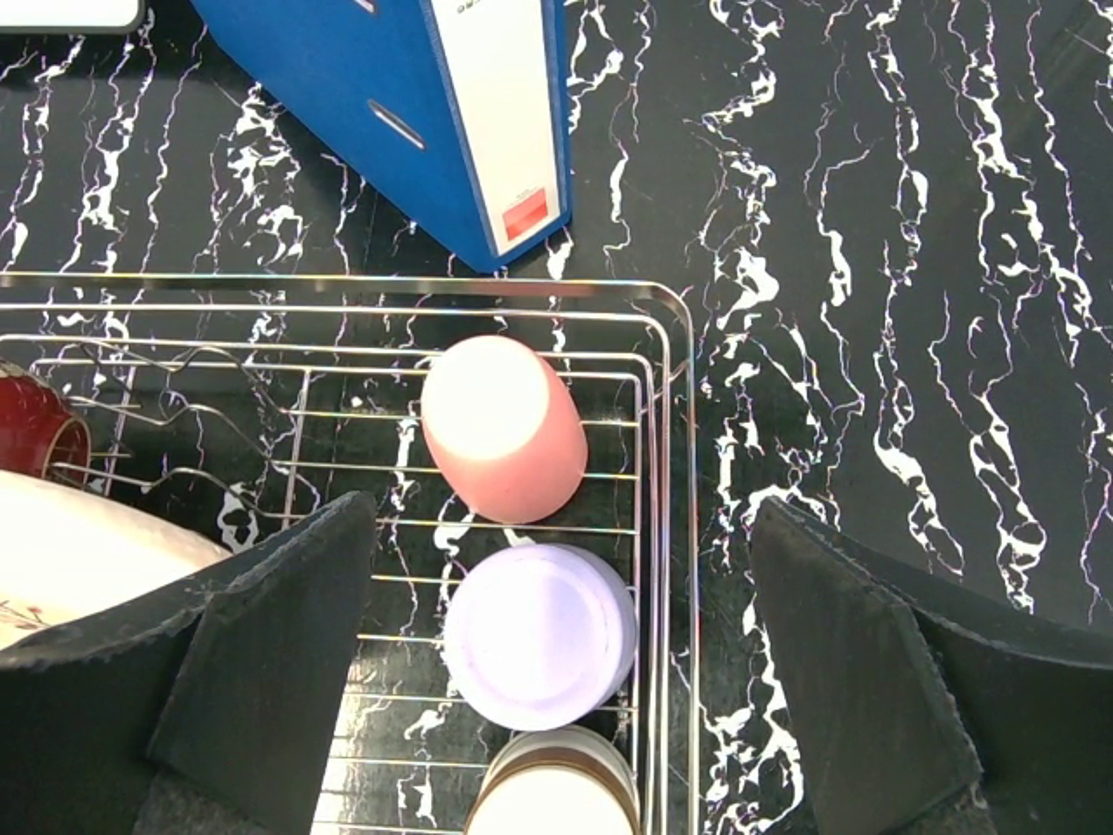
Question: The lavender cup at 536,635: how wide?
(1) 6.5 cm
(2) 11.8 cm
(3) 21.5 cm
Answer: (1)

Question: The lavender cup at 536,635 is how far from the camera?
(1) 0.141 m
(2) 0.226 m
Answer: (2)

